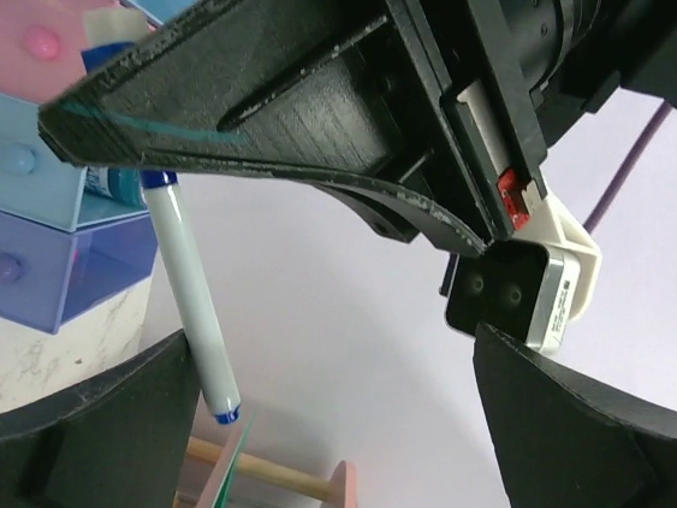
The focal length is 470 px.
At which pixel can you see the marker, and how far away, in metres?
(190, 303), 0.125 metres

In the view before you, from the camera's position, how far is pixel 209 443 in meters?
0.728

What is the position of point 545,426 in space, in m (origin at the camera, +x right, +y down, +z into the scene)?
(0.042, 0.035, 0.094)

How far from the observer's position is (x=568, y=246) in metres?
0.165

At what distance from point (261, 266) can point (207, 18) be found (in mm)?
592

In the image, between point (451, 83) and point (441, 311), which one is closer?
point (451, 83)

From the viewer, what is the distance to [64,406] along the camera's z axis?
0.274 feet

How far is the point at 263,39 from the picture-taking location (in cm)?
11.2

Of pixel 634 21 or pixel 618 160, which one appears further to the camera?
pixel 618 160

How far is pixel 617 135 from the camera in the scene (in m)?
0.604

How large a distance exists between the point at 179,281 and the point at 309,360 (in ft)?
1.998

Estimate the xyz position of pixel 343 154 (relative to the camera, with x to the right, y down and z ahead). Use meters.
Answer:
(0.001, -0.027, 0.129)

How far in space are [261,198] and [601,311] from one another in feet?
1.683

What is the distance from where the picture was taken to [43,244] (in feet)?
1.035

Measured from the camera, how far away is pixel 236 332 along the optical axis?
2.330ft

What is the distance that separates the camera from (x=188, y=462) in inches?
27.68

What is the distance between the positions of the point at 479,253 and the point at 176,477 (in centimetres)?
10.7

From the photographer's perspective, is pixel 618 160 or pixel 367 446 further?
pixel 367 446
